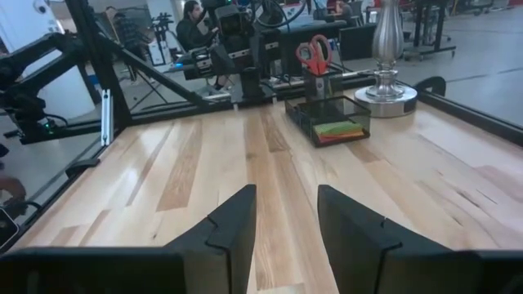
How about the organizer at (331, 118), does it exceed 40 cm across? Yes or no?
No.
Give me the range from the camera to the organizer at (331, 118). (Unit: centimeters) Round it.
~51 cm.
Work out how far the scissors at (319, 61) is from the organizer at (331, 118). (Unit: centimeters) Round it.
~13 cm.
